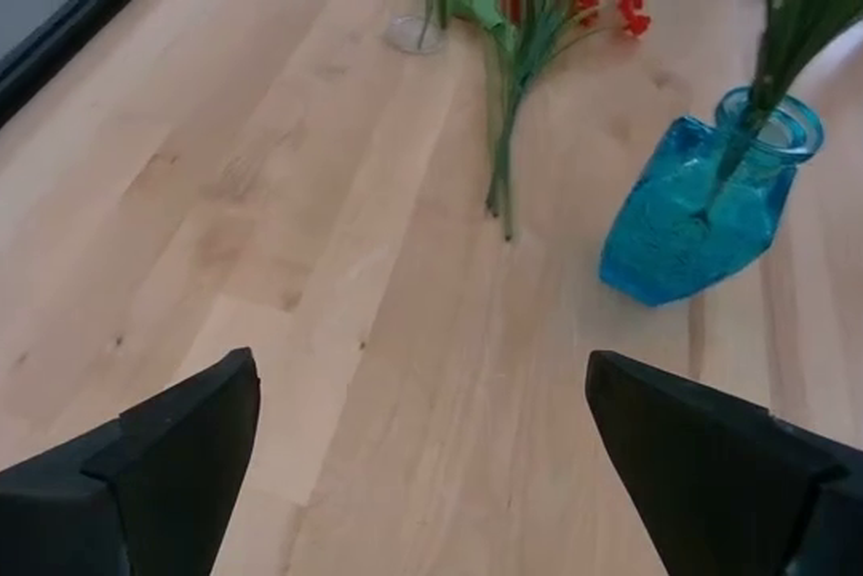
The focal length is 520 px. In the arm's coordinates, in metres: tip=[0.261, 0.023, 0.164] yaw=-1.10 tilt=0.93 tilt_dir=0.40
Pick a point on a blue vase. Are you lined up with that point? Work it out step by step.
Blue vase: at (694, 229)
Going straight down, the gripper lands at: (364, 526)
Gap right in the image ≈ 0.166 m
Gap up in the image ≈ 0.131 m
Image right, in the arm's axes = (cos(yaw), sin(yaw)) = (cos(-1.10), sin(-1.10)) = (0.454, -0.891)
Image up, in the arm's axes = (-sin(yaw), cos(yaw)) = (0.891, 0.454)
Move = gap right × image right + gap up × image up = 0.166 × (0.454, -0.891) + 0.131 × (0.891, 0.454) = (0.192, -0.088) m
Target = tip + move = (0.261, 0.023) + (0.192, -0.088) = (0.453, -0.065) m
Distance to move = √(0.192² + (-0.088)²) = 0.211 m
Lined up (within 0.02 m)? 0.211 ≥ 0.02, so no
